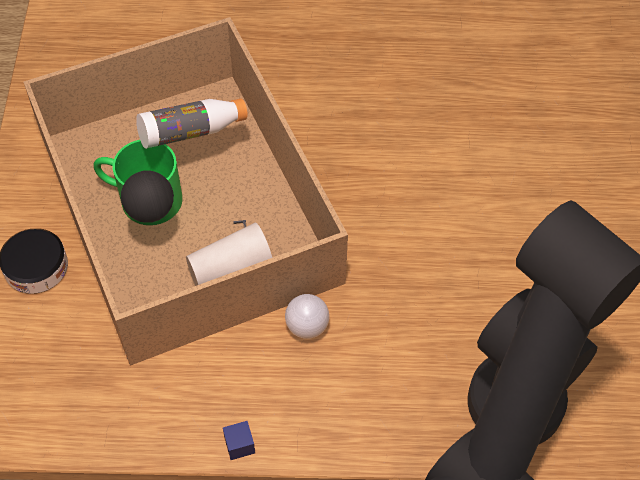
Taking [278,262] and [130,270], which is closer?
[278,262]

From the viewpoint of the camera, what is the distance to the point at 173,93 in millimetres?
1620

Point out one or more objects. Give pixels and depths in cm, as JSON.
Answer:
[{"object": "cup", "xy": [229, 254], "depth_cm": 140.0}, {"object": "ball", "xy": [147, 196], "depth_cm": 136.6}]

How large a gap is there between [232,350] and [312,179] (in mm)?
241

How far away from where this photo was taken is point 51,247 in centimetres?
144.2

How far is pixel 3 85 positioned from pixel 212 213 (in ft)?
3.89

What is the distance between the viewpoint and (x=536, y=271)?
111.0cm

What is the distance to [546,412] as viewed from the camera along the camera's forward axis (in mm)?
1158

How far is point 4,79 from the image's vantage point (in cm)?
251.0

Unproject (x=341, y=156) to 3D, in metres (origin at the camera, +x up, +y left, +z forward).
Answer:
(0.119, -0.031, 1.570)

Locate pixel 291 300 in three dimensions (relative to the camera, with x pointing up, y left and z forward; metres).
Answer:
(-0.077, 0.036, 1.397)

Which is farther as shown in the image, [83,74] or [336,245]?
[83,74]

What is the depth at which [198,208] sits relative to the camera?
1516mm

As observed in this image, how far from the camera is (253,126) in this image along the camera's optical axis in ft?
5.23

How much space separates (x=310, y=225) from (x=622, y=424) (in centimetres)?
48.1

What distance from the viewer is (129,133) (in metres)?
1.59

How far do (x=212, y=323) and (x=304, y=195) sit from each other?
0.22 metres

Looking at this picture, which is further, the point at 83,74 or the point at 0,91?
the point at 0,91
